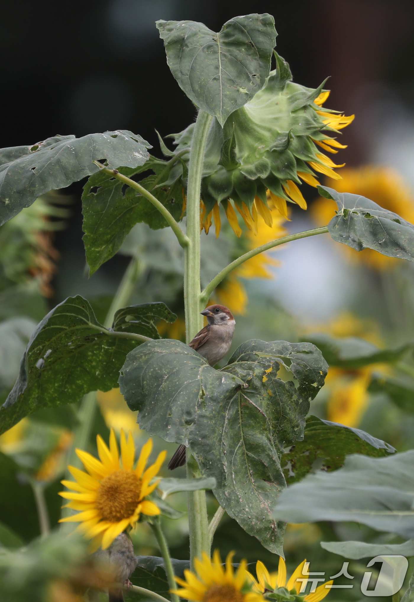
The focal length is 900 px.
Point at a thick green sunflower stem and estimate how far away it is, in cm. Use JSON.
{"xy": [195, 316], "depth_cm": 67.6}
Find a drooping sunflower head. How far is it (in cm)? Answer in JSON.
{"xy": [267, 150], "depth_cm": 69.2}
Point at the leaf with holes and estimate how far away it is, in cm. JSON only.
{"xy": [229, 417], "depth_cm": 59.8}
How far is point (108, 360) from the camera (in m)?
0.736
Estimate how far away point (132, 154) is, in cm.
62.7
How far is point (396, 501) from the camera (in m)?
0.498
